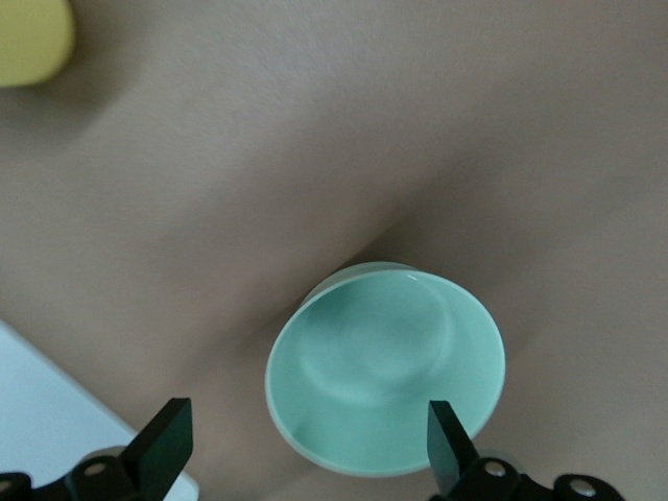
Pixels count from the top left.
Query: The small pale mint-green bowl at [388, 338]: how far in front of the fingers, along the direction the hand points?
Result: ~7.2 cm
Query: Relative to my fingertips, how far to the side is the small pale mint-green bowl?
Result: right by 4.0 cm
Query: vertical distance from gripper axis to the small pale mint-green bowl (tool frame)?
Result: up by 0.7 cm
